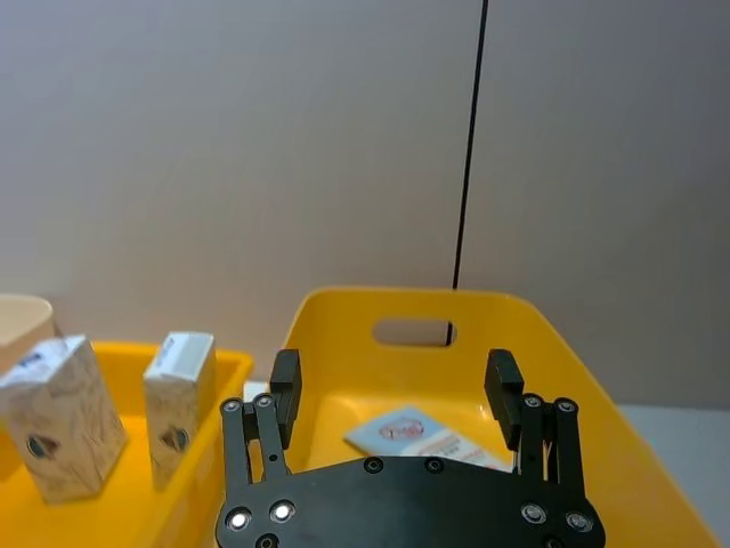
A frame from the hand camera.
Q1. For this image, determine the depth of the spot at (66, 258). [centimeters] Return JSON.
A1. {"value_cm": 44.1}

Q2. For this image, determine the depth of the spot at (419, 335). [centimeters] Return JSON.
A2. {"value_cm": 44.3}

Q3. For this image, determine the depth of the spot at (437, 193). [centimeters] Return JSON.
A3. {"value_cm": 39.4}

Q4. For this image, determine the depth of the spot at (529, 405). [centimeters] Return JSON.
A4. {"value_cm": 14.9}

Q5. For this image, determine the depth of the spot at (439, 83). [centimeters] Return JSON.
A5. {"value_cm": 36.2}

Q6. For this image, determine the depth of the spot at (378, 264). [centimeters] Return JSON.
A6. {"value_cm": 42.1}

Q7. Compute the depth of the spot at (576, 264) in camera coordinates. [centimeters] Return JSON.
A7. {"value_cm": 40.7}

